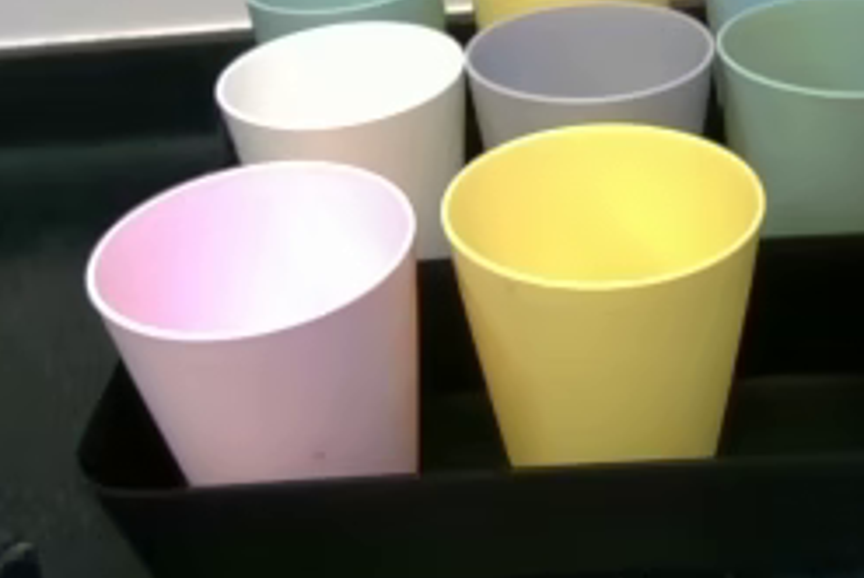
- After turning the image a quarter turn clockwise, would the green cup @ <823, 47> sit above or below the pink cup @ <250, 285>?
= below
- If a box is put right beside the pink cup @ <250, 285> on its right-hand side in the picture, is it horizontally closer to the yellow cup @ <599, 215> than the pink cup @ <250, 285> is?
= yes
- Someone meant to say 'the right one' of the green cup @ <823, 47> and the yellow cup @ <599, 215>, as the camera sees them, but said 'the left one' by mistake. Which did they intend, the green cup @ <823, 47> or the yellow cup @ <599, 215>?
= the green cup
